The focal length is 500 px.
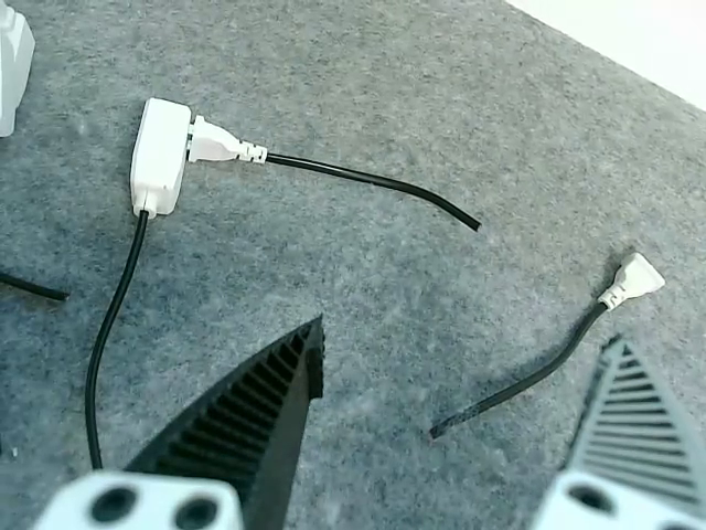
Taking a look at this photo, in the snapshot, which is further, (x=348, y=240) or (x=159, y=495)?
(x=348, y=240)

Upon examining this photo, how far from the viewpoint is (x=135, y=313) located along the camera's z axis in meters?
0.28

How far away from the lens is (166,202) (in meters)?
0.29

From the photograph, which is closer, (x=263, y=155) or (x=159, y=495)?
(x=159, y=495)

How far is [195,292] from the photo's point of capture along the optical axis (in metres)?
0.28

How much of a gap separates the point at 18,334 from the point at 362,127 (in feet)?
0.79

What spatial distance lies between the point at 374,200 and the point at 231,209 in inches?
3.61

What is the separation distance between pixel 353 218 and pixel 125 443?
17.8 centimetres

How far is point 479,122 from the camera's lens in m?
0.36

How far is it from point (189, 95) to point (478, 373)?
26.6 cm

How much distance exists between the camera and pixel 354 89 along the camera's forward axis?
36.4 centimetres

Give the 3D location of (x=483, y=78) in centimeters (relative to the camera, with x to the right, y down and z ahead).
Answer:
(9.9, -14.0, 37.8)

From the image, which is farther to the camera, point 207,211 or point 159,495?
point 207,211

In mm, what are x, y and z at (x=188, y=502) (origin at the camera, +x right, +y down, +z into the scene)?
(-24, 35, 74)

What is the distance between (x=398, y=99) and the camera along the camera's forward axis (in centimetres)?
36.3

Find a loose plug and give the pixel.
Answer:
(633,277)

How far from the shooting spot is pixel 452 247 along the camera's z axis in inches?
12.81

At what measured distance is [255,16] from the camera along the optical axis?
1.292ft
